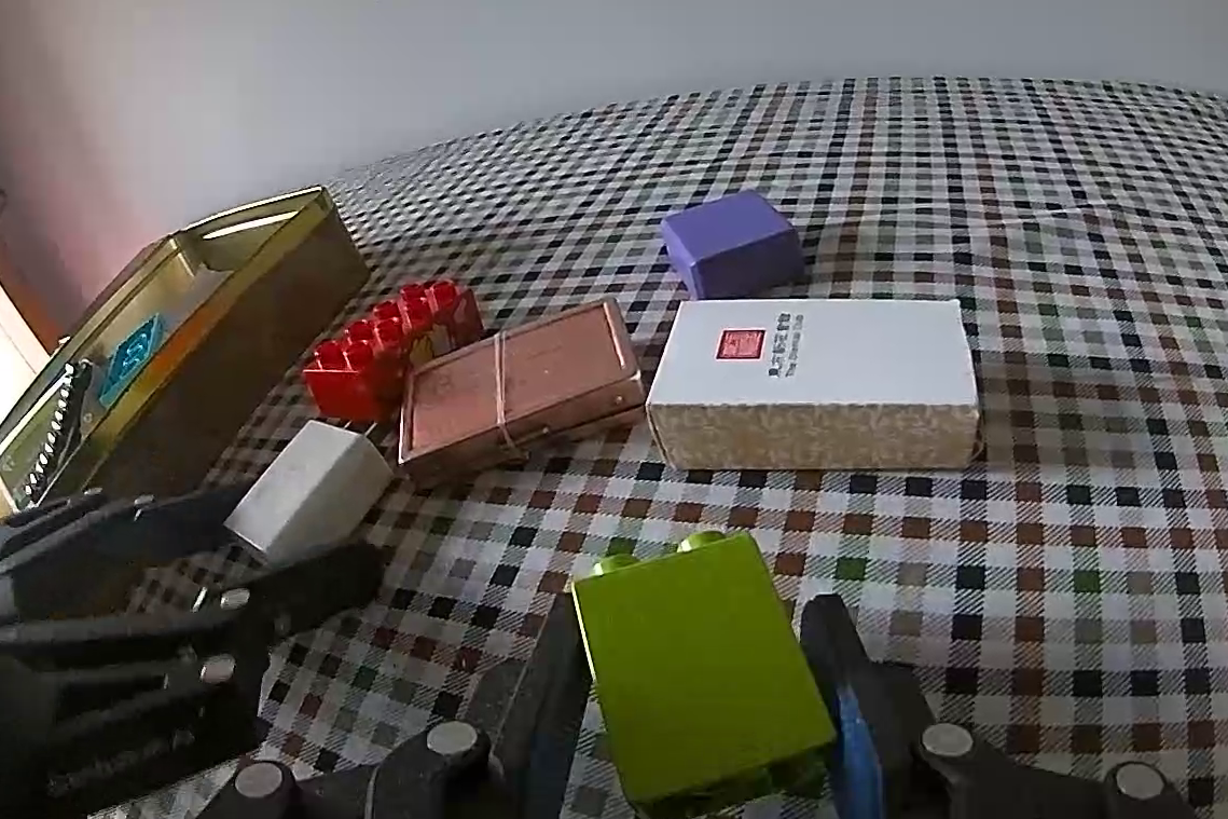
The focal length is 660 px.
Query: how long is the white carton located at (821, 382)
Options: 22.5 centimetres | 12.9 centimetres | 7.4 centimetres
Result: 7.4 centimetres
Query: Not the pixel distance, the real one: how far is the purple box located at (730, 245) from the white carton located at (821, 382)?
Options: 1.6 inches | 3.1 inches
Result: 3.1 inches
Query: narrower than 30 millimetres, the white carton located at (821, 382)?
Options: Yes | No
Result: No
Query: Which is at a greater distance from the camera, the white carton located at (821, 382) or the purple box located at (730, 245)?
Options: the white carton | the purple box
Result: the purple box
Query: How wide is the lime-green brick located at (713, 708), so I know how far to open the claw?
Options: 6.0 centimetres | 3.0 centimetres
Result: 3.0 centimetres
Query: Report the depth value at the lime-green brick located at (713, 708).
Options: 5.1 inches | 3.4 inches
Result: 3.4 inches
